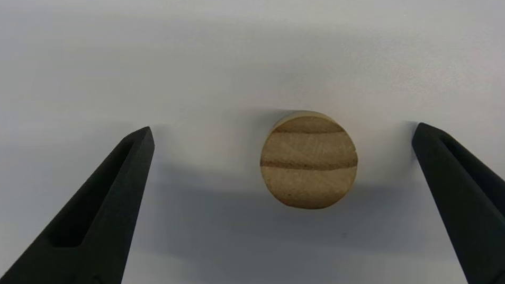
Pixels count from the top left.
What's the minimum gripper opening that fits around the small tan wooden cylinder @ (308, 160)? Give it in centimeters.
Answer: 3.1 centimeters
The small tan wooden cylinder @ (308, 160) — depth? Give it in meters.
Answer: It's about 0.111 meters away.
